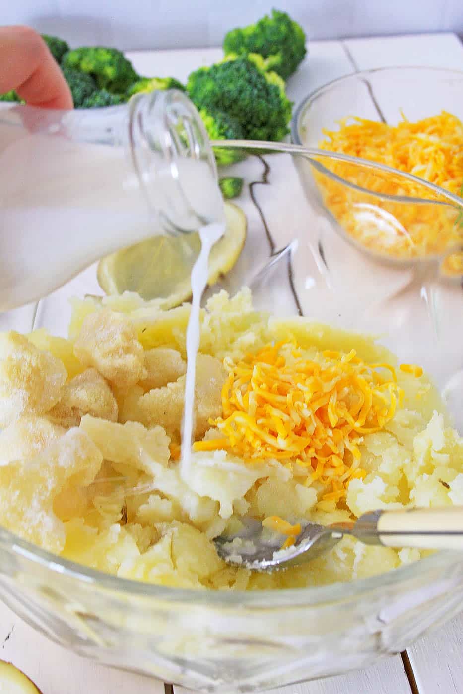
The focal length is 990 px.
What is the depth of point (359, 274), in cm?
47.1
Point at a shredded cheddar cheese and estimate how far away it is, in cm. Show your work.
Pixel: (303, 411)
Edge pixels: (212, 422), (393, 414)
Span in pixels = sqrt((393 - 212)^2 + (422 - 414)^2) = 181 px
Physical span ≈ 7.3 cm
Distance = focal length * physical span / span in pixels = 990 * 7.3 / 181 = 39.9 cm
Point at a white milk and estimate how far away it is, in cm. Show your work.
Pixel: (192, 336)
Edge pixels: (182, 476), (209, 224)
Span in pixels = sqrt((209 - 182)^2 + (476 - 224)^2) = 253 px
Physical span ≈ 10.2 cm
Distance = focal length * physical span / span in pixels = 990 * 10.2 / 253 = 39.9 cm
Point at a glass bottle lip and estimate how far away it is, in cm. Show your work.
Pixel: (171, 159)
Edge pixels: (154, 92), (192, 231)
Span in pixels = sqrt((192 - 154)^2 + (231 - 92)^2) = 144 px
Physical span ≈ 5.1 cm
Distance = focal length * physical span / span in pixels = 990 * 5.1 / 144 = 35.1 cm
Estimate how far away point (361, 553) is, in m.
0.361
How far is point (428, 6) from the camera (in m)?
0.741
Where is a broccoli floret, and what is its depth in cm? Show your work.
Pixel: (243, 95)
Edge pixels: (196, 71), (288, 121)
Span in pixels = sqrt((288 - 196)^2 + (121 - 71)^2) = 105 px
Physical span ≈ 6.4 cm
Distance = focal length * physical span / span in pixels = 990 * 6.4 / 105 = 60.3 cm
